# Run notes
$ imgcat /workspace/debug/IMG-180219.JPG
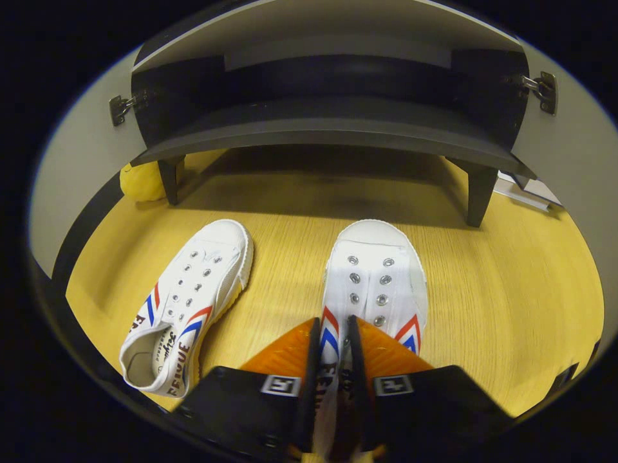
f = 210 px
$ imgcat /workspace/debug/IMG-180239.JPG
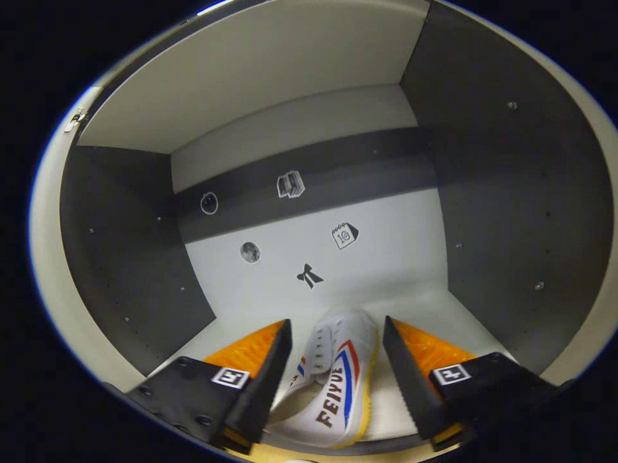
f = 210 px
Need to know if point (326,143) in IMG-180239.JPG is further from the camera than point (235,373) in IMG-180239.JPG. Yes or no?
yes

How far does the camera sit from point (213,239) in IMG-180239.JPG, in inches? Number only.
13.3

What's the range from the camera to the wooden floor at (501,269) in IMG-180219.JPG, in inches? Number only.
6.2

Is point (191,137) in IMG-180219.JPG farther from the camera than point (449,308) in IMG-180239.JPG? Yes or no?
no

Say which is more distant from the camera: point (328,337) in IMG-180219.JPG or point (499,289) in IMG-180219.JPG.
point (499,289) in IMG-180219.JPG

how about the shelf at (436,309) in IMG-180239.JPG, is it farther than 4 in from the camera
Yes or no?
yes

